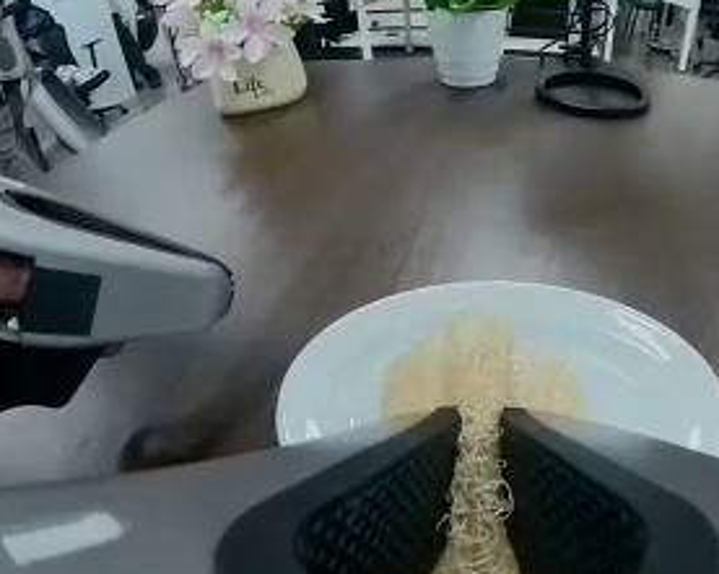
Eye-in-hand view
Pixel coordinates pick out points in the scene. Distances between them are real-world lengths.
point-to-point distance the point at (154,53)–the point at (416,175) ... 423.4 cm
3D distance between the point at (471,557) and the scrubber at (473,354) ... 6.0 cm
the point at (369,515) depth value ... 7.9 cm
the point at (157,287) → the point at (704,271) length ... 26.1 cm
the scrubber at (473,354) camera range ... 11.2 cm
